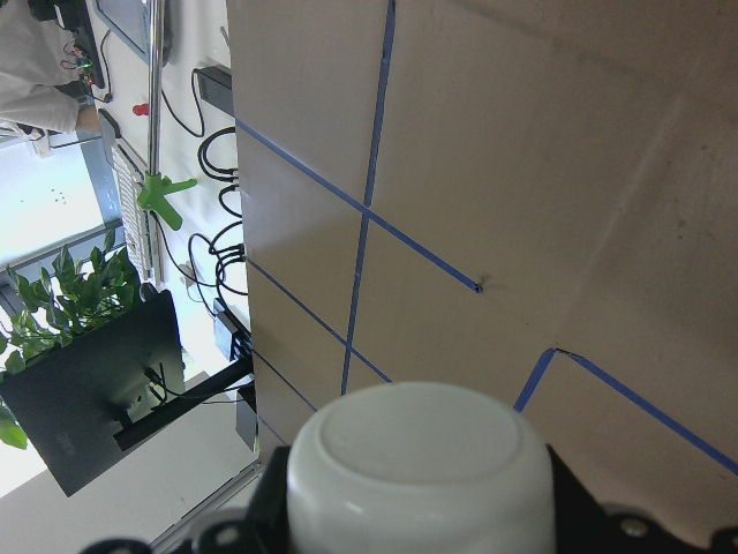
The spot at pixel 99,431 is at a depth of 1091 mm.
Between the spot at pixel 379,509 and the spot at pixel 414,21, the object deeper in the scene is the spot at pixel 414,21.
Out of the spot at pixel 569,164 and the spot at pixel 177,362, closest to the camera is the spot at pixel 569,164.
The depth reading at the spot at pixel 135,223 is 1342 mm.
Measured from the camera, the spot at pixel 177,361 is 1154 mm away.
